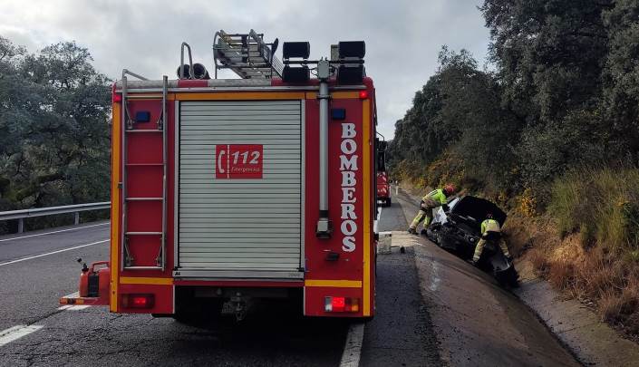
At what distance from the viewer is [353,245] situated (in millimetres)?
4438

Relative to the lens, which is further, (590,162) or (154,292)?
(590,162)

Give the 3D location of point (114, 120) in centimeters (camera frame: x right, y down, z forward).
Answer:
(-183, -56, 456)

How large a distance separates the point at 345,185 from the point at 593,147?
10.0 meters

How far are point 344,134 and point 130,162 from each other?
1942mm

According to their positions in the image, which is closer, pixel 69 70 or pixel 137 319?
pixel 137 319

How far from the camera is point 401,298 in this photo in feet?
22.8

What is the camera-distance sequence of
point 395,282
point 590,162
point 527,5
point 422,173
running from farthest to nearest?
point 422,173, point 527,5, point 590,162, point 395,282

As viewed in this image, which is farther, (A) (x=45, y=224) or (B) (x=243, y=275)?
(A) (x=45, y=224)

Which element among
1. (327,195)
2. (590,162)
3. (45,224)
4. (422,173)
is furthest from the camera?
(422,173)

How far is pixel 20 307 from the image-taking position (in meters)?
6.43

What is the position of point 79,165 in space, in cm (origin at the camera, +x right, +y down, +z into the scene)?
(-1182, -89, 2511)

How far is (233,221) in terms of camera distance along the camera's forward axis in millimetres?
4535

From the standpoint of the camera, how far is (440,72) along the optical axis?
824 inches

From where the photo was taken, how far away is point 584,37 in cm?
1434

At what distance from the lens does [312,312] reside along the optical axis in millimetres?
4477

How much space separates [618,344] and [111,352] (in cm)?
599

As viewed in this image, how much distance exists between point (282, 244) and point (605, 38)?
13326 mm

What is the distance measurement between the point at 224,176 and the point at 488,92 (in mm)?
15370

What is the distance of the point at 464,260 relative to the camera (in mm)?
12188

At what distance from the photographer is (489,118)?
57.5ft

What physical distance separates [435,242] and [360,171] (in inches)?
353

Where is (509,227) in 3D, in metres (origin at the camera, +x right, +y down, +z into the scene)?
(5.34, 1.25, 14.30)
